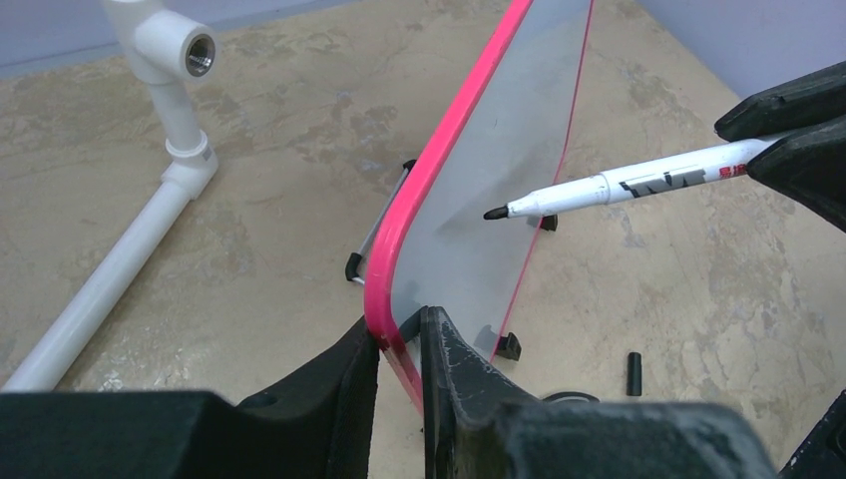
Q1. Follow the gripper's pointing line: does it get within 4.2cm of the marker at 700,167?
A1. No

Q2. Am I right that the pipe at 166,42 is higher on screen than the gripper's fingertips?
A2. Yes

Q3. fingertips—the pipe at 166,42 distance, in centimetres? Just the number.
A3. 24.0

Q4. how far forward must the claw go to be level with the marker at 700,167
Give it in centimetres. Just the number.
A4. 1.6

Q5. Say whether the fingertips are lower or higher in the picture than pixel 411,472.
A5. Higher

